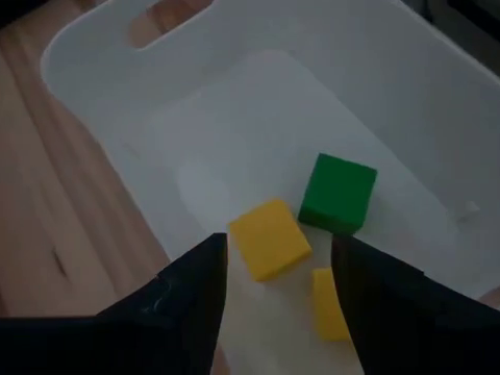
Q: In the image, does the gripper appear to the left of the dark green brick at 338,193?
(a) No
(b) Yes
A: b
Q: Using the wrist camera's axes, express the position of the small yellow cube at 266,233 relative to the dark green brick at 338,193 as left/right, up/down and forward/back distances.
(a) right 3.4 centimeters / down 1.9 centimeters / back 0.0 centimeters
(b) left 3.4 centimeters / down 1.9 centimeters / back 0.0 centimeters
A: b
